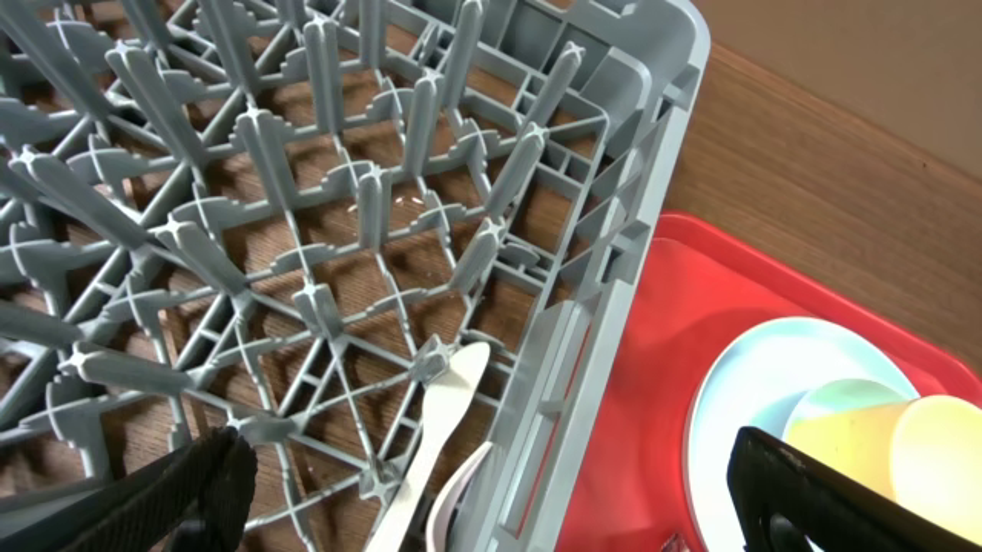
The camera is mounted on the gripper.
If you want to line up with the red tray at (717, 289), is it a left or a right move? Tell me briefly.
Right, that's it.
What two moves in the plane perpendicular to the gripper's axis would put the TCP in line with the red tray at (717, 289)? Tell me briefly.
Move 15.0 cm to the right and 8.2 cm down.
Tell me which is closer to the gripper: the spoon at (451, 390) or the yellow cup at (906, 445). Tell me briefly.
The spoon is the closer one.
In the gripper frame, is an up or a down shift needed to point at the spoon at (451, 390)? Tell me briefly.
It's down in the gripper's frame.
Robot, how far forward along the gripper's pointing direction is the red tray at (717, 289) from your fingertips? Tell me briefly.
It's 22.5 cm.
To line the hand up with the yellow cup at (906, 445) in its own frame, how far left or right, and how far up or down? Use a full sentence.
Move the gripper 18.6 cm to the right and 9.3 cm down.
